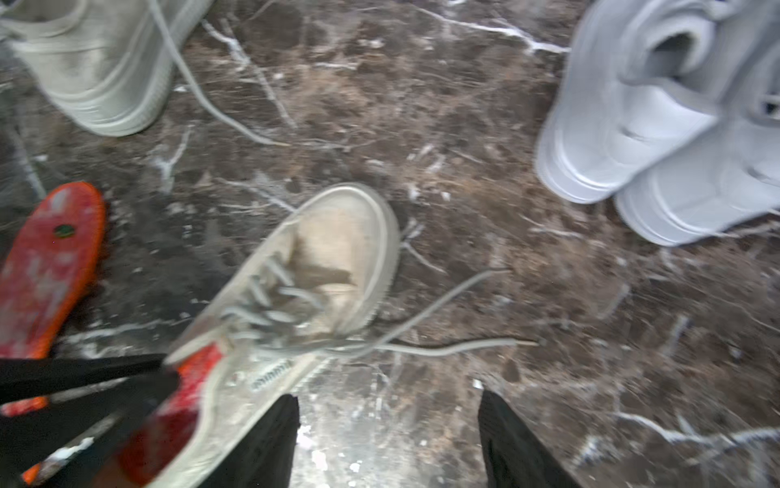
How far ahead along the tool axis is the worn beige shoe @ x=337, y=245 from the TCP? Give it in centimetres. -> approx. 12.4 cm
The worn beige shoe @ x=337, y=245 sideways from the fingers: how far? Give it in centimetres. -> left: 3.8 cm
